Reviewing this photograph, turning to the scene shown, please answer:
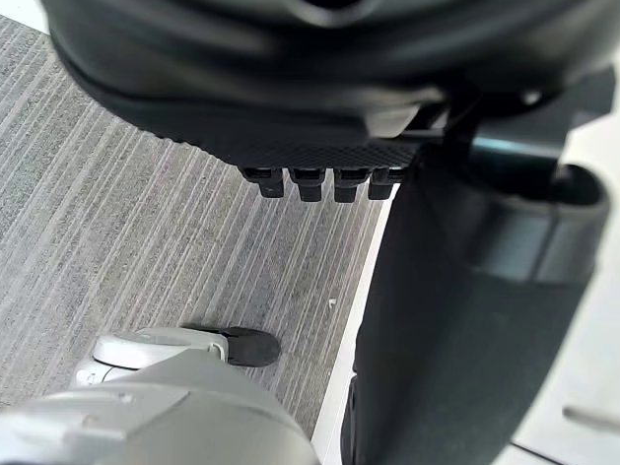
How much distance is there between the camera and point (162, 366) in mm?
187

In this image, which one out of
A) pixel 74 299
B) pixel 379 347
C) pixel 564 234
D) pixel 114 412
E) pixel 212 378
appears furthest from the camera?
pixel 74 299

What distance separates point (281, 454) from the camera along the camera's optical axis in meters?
0.093

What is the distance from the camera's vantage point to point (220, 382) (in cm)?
18.0

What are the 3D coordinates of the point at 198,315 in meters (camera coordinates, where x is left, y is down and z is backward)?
(0.214, 0.161, -0.574)

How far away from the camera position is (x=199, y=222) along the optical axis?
615mm

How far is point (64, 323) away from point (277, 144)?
2.114 ft

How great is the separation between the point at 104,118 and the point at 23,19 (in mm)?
225

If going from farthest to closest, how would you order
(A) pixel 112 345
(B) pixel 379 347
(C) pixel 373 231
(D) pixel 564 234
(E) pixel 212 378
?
(C) pixel 373 231, (A) pixel 112 345, (E) pixel 212 378, (B) pixel 379 347, (D) pixel 564 234

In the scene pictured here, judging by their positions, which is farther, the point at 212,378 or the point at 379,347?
the point at 212,378

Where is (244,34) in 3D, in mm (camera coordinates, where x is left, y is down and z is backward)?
(9, -28, -44)

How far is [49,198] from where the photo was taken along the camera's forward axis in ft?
1.849

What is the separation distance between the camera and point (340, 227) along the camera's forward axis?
0.683 meters

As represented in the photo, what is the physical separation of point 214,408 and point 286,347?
1.709 feet

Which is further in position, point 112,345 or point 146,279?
point 146,279

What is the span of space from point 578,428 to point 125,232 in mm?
671

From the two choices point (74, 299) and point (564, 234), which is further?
point (74, 299)

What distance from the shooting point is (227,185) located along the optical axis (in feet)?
2.120

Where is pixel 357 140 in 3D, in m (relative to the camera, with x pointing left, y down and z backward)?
(-0.010, -0.019, -0.061)

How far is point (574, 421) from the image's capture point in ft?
0.580

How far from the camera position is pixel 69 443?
7.6cm

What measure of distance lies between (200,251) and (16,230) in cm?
30.7

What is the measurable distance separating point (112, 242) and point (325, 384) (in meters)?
0.496
